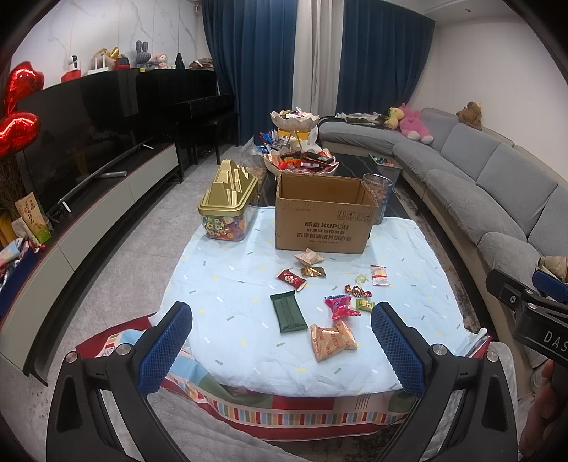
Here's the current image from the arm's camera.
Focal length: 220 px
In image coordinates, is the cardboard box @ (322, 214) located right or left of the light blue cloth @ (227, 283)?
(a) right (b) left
(a)
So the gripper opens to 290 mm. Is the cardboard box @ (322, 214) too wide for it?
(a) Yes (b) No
(b)
